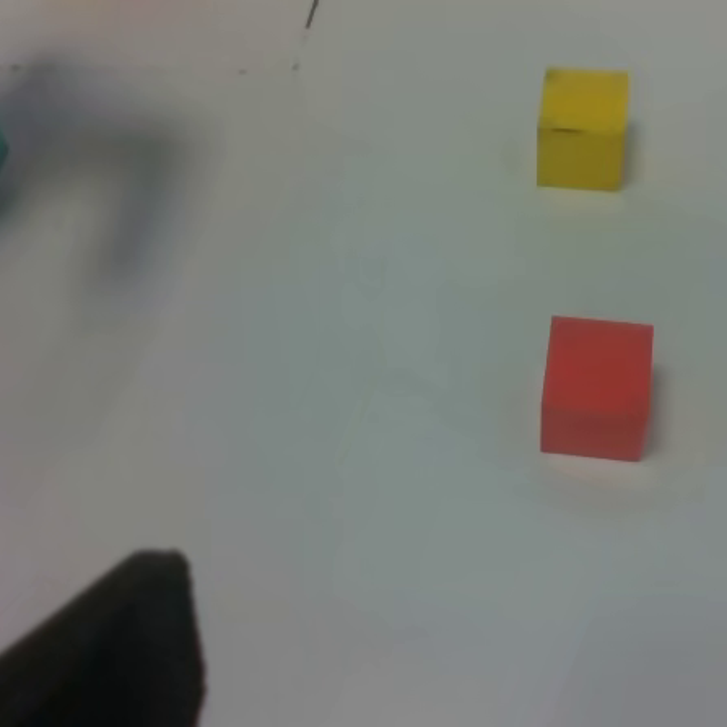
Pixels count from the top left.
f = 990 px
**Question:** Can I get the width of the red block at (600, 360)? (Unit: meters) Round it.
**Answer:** roughly 0.04 meters

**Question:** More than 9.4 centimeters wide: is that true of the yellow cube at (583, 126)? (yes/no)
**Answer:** no

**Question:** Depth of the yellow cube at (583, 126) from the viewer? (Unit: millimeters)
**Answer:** 450 millimeters, roughly.

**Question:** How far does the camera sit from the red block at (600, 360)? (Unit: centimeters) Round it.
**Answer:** Close to 38 centimeters.

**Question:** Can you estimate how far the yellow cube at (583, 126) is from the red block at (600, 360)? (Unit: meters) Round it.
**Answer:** Just about 0.13 meters.

